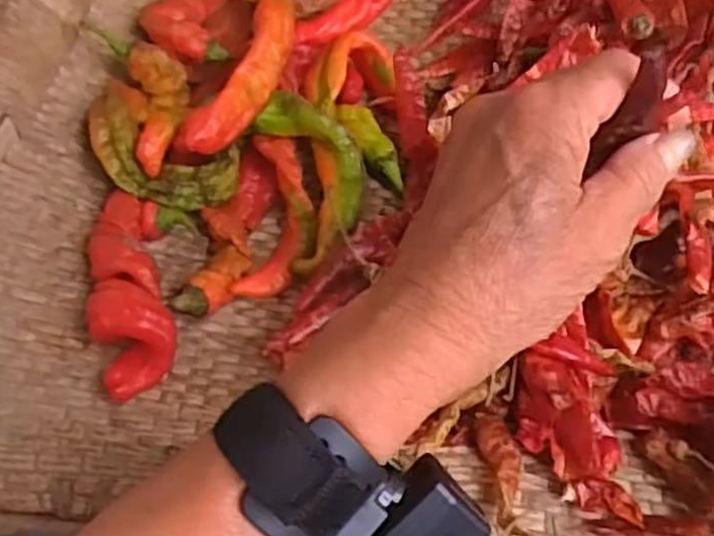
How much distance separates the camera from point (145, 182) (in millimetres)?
395

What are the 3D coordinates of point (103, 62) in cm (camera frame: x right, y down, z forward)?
(-13.8, -11.2, 42.8)

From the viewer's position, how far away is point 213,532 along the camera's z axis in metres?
0.208

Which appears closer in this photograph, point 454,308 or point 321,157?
point 454,308

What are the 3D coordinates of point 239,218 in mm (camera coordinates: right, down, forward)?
(-63, -27, 419)

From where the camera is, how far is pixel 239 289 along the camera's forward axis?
0.385 meters

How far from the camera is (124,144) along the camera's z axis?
390 millimetres

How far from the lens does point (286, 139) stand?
0.439 m

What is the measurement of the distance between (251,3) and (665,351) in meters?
0.287

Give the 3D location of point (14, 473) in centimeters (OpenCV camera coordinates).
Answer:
(-14.1, 8.5, 32.4)

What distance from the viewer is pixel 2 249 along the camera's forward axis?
36.7cm

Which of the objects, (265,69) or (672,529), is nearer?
(672,529)

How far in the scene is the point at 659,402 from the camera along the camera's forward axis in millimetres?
340

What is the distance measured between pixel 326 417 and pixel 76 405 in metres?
0.175

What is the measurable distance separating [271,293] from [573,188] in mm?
194

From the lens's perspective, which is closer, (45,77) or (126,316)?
(126,316)

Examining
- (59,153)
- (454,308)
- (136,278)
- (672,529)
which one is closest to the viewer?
(454,308)

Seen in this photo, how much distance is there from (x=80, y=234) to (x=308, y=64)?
0.553 feet

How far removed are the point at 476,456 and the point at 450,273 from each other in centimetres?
13.7

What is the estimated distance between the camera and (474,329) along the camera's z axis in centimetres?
22.7

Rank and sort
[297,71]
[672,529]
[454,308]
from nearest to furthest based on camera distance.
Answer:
[454,308]
[672,529]
[297,71]

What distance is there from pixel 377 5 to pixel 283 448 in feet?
1.178

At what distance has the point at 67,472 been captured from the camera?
1.070ft
